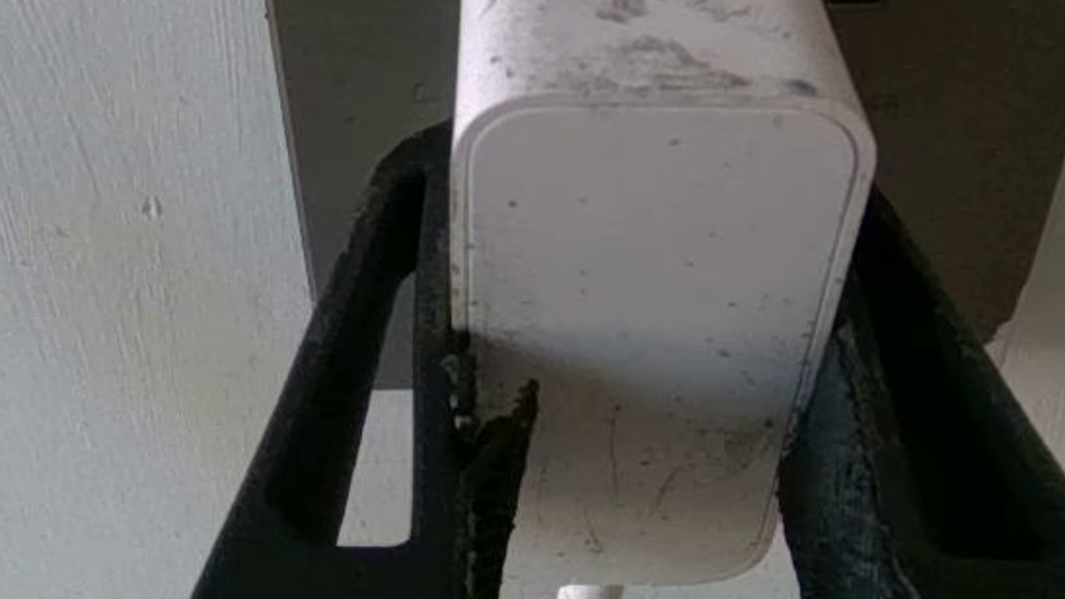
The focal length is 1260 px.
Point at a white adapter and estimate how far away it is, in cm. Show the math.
Position in the image: (666, 152)
Endpoints: (453, 193), (863, 206)
Size in pixels = √((863 − 453)² + (206 − 193)²) = 410 px
Real size ≈ 3.0 cm
Depth = focal length × real size / size in pixels = 1260 × 3.0 / 410 = 9.2 cm
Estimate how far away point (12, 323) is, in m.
0.166
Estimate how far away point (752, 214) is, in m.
0.093
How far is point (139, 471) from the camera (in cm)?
18.2
